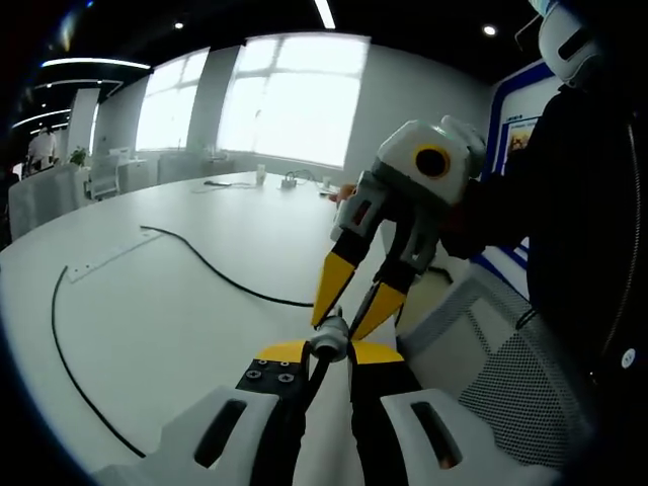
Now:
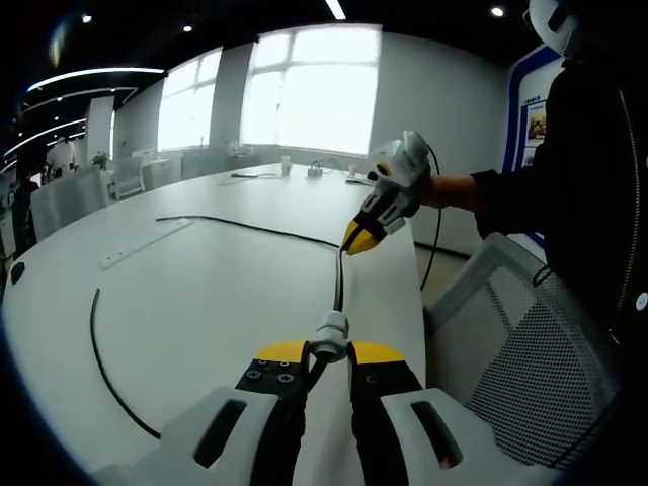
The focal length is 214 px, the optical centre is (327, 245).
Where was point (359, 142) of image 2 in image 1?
[336, 153]
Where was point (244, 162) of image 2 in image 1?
[219, 168]
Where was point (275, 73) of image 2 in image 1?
[259, 78]
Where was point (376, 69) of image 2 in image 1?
[359, 81]
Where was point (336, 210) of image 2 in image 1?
[310, 224]
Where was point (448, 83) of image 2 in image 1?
[429, 98]
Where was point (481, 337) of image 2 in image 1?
[460, 363]
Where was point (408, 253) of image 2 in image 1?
hidden
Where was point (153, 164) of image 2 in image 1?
[130, 164]
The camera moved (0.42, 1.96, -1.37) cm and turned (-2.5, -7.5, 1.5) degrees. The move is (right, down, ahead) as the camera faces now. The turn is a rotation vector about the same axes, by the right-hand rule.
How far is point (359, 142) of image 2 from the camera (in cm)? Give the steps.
Same point in image 1: (336, 153)
Lens distortion: too large to triangulate
Depth ~ 226.3 cm
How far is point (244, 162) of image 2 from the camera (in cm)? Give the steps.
Same point in image 1: (219, 168)
Lens distortion: too large to triangulate
Depth ~ 251.5 cm
